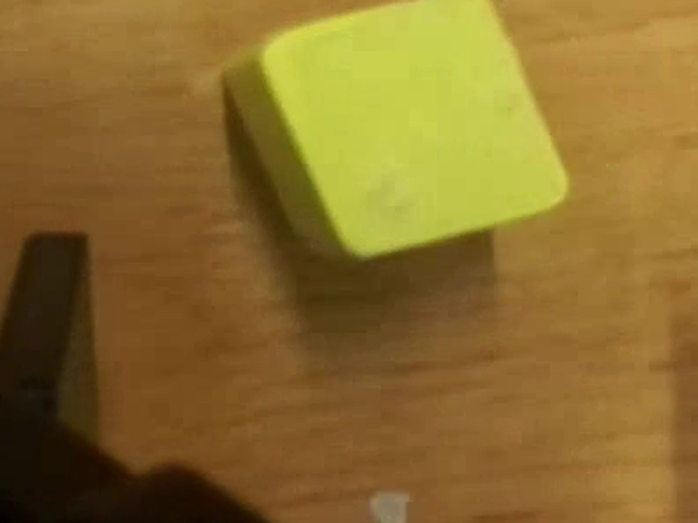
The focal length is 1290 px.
**Question:** Estimate how far from the lens the yellow block at [413, 127] is.
**Answer:** 190 millimeters

**Question:** From this vantage point, how far off is the point at [311, 87]?
**Answer:** 185 millimeters

**Question:** Estimate depth: the point at [475, 374].
**Answer:** 222 millimeters

**Question:** what's the real distance the yellow block at [413, 127] to the point at [66, 259]
**Answer:** 64 millimeters

